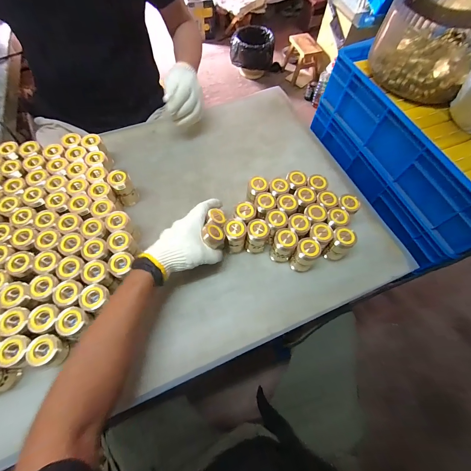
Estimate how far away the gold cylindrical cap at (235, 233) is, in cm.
46.9
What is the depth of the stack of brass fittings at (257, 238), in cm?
47.1
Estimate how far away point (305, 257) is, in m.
0.443
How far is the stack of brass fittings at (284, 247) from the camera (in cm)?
46.8
